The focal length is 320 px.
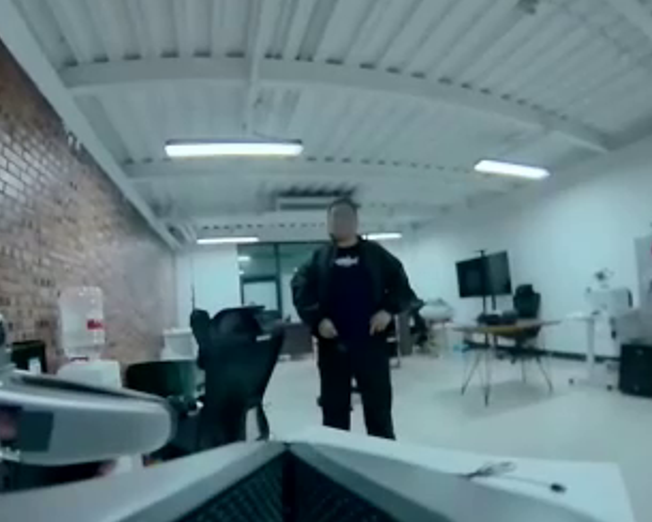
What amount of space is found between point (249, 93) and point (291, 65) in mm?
374

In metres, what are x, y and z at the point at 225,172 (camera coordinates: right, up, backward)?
(-1.167, 1.064, -3.645)

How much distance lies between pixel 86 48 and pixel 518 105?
366.6cm

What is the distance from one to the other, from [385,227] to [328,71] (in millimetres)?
3695

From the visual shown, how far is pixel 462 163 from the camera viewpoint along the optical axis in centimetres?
440.7

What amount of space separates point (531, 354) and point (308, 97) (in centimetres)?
419.7

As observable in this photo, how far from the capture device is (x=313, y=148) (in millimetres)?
3695

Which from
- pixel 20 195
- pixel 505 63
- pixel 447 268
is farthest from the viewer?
pixel 447 268

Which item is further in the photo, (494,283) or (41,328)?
(494,283)

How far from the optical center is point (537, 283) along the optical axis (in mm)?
4286

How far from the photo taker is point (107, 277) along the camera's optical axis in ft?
8.22

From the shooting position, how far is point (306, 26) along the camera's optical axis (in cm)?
190.8

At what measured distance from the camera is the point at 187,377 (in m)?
2.67

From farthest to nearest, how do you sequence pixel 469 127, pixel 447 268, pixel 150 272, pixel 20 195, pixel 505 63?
pixel 447 268 → pixel 150 272 → pixel 469 127 → pixel 505 63 → pixel 20 195

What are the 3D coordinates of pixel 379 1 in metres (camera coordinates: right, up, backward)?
(0.363, 1.606, -1.734)

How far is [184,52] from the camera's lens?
1930mm

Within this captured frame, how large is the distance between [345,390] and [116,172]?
2.88 m

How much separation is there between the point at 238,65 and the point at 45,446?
252.2cm

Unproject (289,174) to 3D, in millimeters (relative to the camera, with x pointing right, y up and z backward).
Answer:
(-431, 1063, -3881)

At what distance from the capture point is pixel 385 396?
1800 millimetres

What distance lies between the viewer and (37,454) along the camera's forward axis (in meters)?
0.09

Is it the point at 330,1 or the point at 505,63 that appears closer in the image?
the point at 330,1

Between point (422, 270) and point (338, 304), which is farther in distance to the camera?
point (422, 270)
